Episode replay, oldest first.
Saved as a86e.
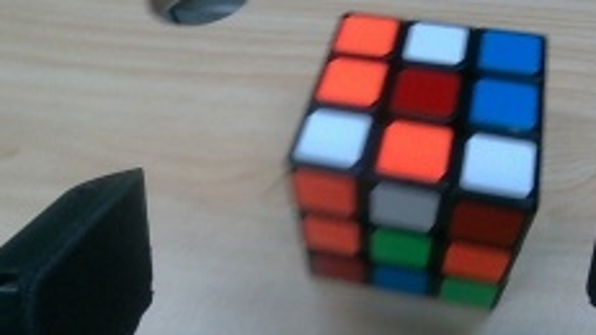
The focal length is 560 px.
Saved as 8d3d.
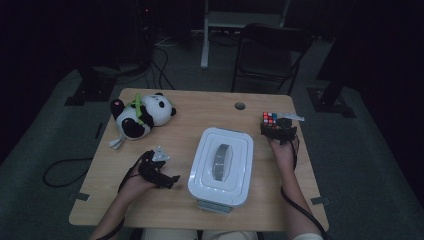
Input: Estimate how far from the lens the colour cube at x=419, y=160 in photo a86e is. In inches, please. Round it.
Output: ~5 in
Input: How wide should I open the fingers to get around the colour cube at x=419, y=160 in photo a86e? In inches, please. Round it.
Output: ~2 in
